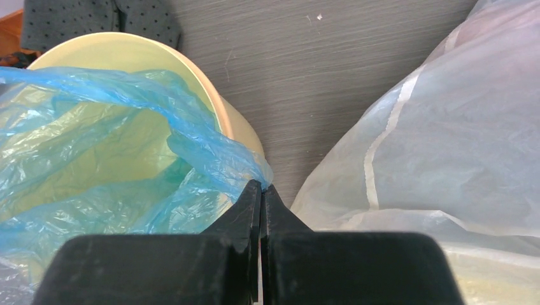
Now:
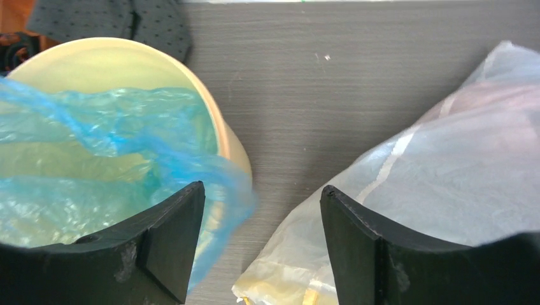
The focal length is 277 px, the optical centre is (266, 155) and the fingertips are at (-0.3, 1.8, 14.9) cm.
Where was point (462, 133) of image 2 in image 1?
[470, 63]
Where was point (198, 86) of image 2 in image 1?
[189, 65]
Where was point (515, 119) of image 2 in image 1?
[527, 36]
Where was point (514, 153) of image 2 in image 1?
[529, 72]
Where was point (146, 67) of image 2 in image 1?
[135, 57]
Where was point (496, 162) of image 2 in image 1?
[509, 86]
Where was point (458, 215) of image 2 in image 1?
[473, 146]
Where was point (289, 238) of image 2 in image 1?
[308, 204]
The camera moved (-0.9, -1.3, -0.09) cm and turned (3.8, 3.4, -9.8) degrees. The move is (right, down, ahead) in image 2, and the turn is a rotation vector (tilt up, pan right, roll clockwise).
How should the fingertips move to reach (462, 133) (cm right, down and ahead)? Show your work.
Same point in image 1: (470, 63)
Lens distortion: small
With the camera's turn undone = (470, 63) rotated by (-3.8, -3.4, 9.8) degrees = (453, 119)
Parallax in y = 119 − 133 = -14 px
Pixels from centre = 119 − 155 = -36 px
Depth = (focal length × move down − pixels from centre × move ahead) / parallax = (277 × (-1.3) − (-36) × (-0.09)) / (-14) = (-360.1 − 3.24) / (-14) = -363.34 / (-14) = 26.0 cm
Right of the camera ≈ 18.7 cm
Down from the camera ≈ -2.2 cm
From the fingertips = (right, down, depth) − fingertips = (18.7, -2.2, 26.0) − (-0.3, 1.8, 14.9) = (19.0, -4.0, 11.1) cm
Is that point where the fingertips would close? no
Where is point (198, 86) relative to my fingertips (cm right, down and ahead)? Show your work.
Same point in image 1: (189, 65)
Lens distortion: small
With the camera's turn undone = (189, 65) rotated by (-3.8, -3.4, 9.8) degrees = (188, 70)
Parallax in y = 70 − 86 = -16 px
Pixels from centre = 70 − 155 = -85 px
Depth = (focal length × move down − pixels from centre × move ahead) / parallax = (277 × (-1.3) − (-85) × (-0.09)) / (-16) = (-360.1 − 7.65) / (-16) = -367.75 / (-16) = 23.0 cm
Right of the camera ≈ -5.7 cm
Down from the camera ≈ -5.9 cm
From the fingertips = (right, down, depth) − fingertips = (-5.7, -5.9, 23.0) − (-0.3, 1.8, 14.9) = (-5.4, -7.7, 8.1) cm
Is that point where the fingertips would close? no
